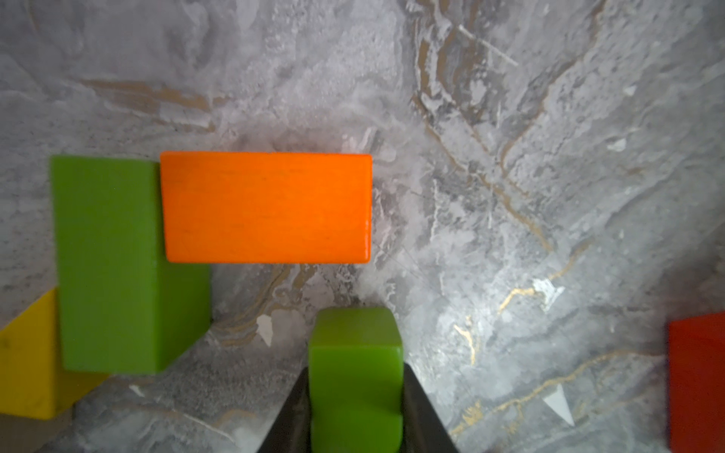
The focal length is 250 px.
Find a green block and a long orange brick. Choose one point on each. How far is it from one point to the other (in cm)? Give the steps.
Green block: at (356, 343), depth ≈ 7.7 cm
Long orange brick: at (220, 218), depth ≈ 7.0 cm
Offset in the image plane ≈ 5.2 cm
Depth offset = 7.7 - 7.0 = 0.7 cm
Total distance = sqrt(offset in the image plane^2 + depth offset^2) = sqrt(5.2^2 + 0.7^2) = 5.2 cm
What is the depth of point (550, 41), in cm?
9.3
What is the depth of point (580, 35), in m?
0.093
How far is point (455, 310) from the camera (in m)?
0.103
